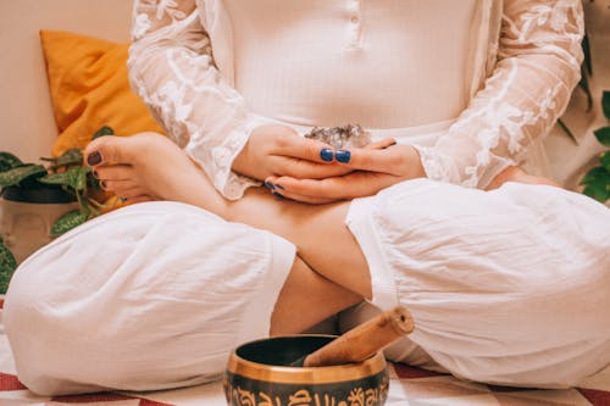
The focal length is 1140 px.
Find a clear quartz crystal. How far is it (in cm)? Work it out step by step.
Position in the image: (340, 135)
Edge pixels: (305, 134), (370, 138)
Size in pixels = √((370 − 305)² + (138 − 134)²) = 65 px
Actual size ≈ 7.6 cm
Depth = focal length × actual size ÷ size in pixels = 1140 × 7.6 ÷ 65 = 133.3 cm
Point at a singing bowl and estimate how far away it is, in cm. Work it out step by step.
Position in the image: (300, 383)
Edge pixels: (226, 371), (388, 382)
Size in pixels = √((388 − 226)² + (382 − 371)²) = 162 px
Actual size ≈ 12.9 cm
Depth = focal length × actual size ÷ size in pixels = 1140 × 12.9 ÷ 162 = 90.8 cm
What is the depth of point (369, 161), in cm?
126.6
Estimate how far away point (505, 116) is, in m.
1.41
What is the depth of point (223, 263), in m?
1.21
